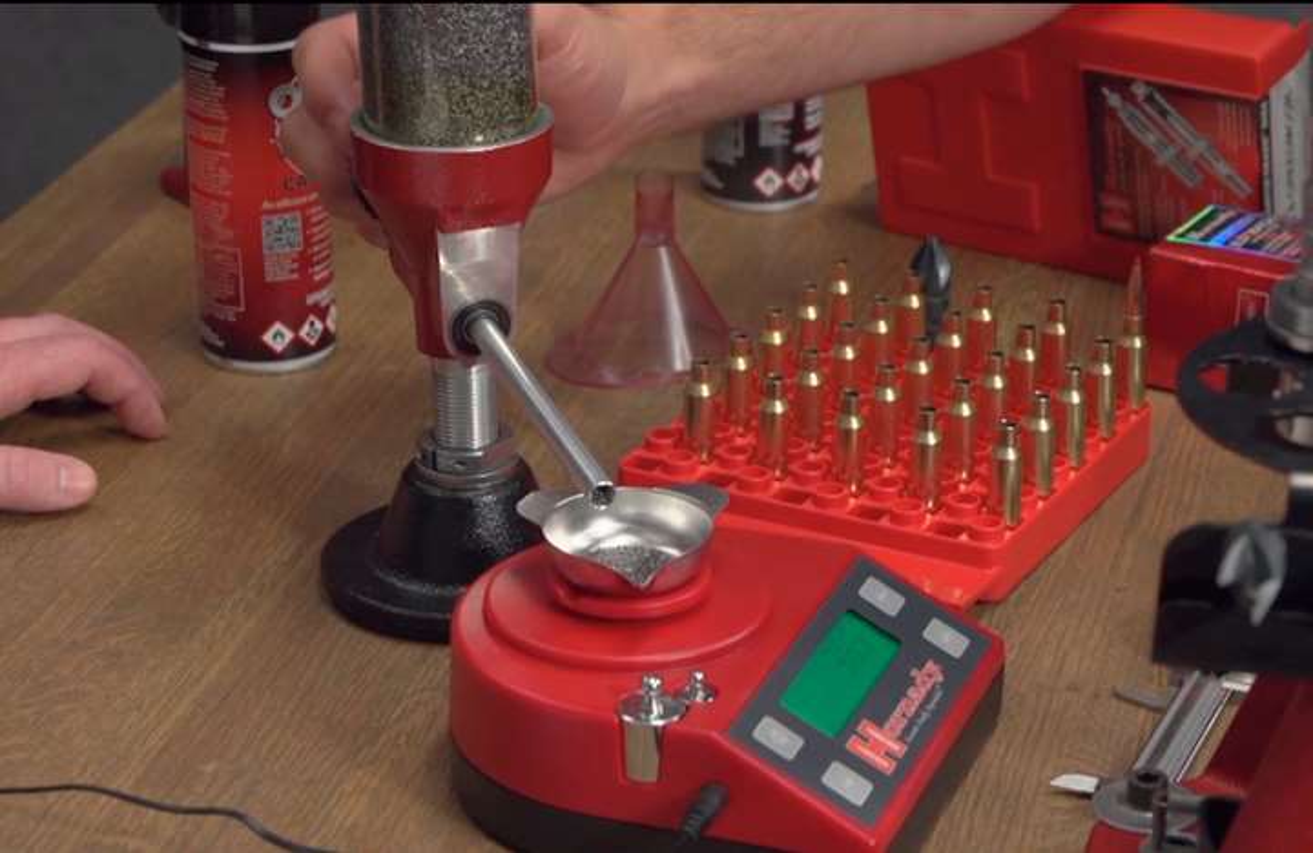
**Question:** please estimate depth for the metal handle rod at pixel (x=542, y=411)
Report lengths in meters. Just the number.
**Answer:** 1.28

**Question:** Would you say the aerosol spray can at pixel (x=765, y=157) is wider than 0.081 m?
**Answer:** Nope.

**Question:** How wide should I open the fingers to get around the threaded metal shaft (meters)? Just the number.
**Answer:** 0.02

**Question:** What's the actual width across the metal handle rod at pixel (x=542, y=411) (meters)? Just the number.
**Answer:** 0.01

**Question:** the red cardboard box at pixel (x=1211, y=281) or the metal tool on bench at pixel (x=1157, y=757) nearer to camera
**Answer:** metal tool on bench

